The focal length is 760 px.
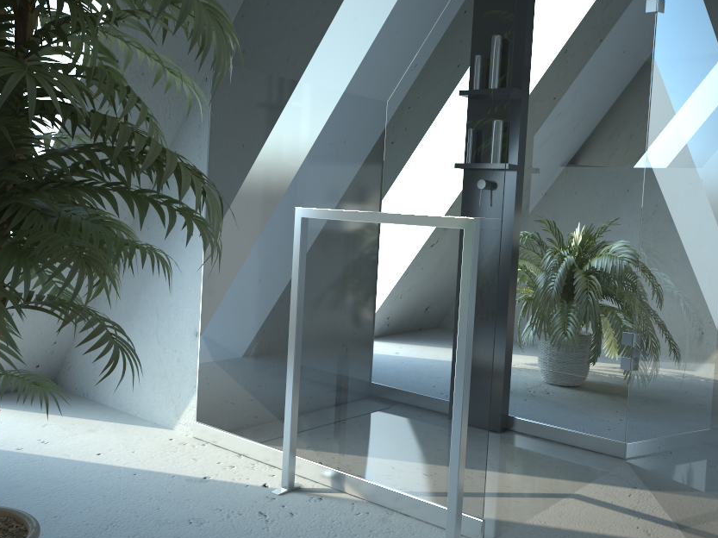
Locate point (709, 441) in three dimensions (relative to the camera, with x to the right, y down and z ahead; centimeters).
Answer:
(92, 45, 199)

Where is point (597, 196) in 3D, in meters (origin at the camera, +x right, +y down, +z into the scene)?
(0.90, -0.27, 2.85)

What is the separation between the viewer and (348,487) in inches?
92.4

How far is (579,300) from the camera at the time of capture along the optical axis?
2908mm

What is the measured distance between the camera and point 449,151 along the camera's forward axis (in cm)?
208

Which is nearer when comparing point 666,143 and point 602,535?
point 602,535

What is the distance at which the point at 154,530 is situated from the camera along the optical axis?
2039 millimetres

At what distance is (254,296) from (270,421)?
0.42 meters

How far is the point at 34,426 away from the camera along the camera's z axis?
114 inches

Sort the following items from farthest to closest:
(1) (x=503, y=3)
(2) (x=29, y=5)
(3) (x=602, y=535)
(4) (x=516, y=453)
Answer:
(4) (x=516, y=453) > (3) (x=602, y=535) > (1) (x=503, y=3) > (2) (x=29, y=5)

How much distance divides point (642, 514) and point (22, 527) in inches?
67.5

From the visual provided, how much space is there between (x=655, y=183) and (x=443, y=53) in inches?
38.8

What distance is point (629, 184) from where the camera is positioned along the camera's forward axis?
9.08 feet

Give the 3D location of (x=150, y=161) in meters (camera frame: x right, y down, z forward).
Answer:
(-0.30, -0.16, 1.12)

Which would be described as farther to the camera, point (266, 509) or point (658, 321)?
point (658, 321)

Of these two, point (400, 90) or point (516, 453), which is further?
point (516, 453)

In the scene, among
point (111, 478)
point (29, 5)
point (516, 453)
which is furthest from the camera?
point (516, 453)

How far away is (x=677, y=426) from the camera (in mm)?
2250

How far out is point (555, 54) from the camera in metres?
2.94

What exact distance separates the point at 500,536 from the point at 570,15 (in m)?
1.94

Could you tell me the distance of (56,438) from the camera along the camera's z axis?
2.76 meters

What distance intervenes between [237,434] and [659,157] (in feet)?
5.69

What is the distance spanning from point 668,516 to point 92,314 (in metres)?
1.79
